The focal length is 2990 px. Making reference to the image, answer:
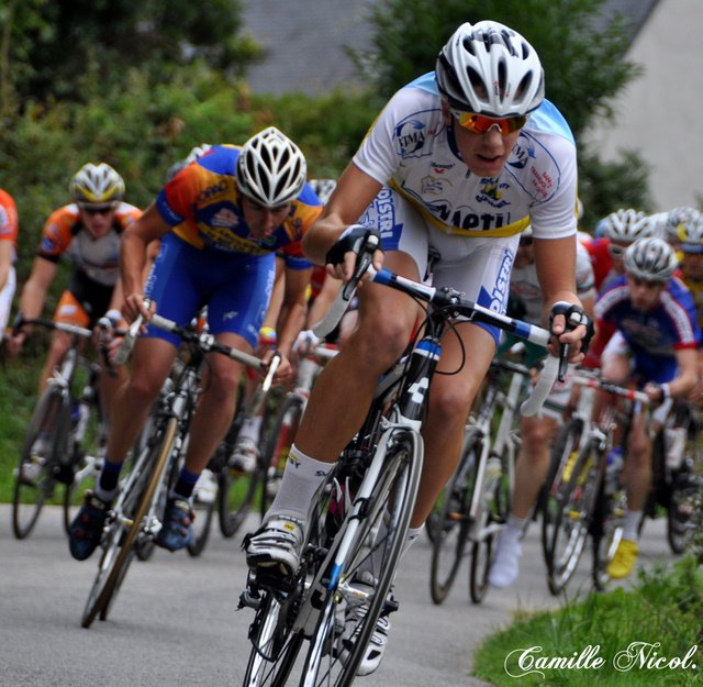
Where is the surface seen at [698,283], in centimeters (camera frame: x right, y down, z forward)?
(282, -49, 2434)

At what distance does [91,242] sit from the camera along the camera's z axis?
20797 mm

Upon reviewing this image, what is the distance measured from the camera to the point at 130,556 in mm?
13477

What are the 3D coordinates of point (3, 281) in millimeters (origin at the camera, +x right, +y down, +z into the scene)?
(-2000, -354, 17219)

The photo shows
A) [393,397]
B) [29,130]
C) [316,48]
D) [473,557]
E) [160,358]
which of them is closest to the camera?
[393,397]

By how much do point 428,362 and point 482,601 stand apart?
9.35m

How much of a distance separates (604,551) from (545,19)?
22128 mm

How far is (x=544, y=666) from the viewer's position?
1219 centimetres

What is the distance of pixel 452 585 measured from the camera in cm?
1817

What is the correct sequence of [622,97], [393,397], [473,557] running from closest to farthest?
[393,397]
[473,557]
[622,97]

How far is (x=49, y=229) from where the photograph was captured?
20797 mm

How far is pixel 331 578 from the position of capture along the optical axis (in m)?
8.66

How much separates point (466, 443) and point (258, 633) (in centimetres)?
845

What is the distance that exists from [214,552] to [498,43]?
10270 millimetres

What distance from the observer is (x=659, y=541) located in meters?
27.5

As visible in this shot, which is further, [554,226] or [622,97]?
[622,97]

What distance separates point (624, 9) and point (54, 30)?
19.9 m

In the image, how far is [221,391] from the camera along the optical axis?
1456cm

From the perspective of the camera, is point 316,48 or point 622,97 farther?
point 316,48

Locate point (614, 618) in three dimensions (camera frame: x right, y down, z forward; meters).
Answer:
(1.23, 1.29, 14.04)

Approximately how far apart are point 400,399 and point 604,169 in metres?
40.4

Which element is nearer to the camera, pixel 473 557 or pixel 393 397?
pixel 393 397

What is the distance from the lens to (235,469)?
2006 centimetres
